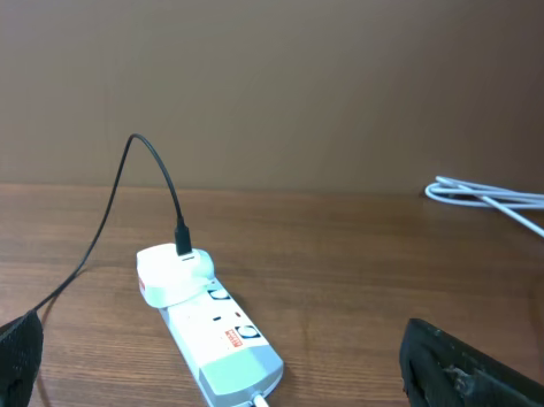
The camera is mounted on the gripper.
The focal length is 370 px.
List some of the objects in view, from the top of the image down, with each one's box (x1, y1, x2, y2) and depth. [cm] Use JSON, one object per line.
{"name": "black usb cable", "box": [32, 133, 192, 312], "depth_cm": 35.3}
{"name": "white power strip", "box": [137, 244, 284, 407], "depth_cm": 28.5}

